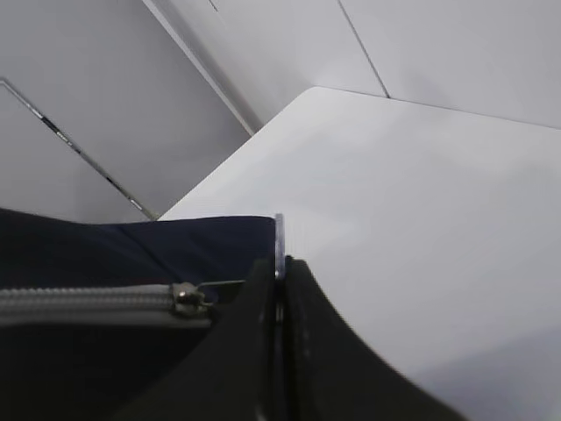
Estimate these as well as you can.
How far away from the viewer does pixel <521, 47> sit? 13.0 inches
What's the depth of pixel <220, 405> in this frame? 2.3 inches
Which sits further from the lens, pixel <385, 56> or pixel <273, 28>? pixel <273, 28>
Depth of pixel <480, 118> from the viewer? 16.3 inches
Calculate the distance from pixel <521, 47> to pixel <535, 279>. 6.9 inches
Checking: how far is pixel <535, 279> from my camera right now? 11.1 inches
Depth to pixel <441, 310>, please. 12.0 inches
